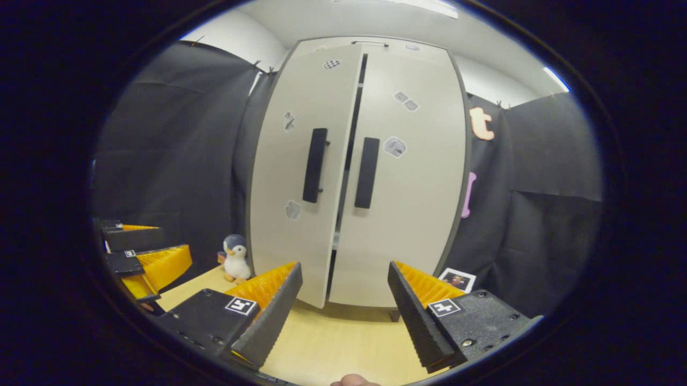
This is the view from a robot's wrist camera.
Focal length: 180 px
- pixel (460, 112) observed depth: 10.5 inches
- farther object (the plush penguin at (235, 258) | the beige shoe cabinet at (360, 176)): the plush penguin
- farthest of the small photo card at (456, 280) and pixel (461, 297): the small photo card at (456, 280)
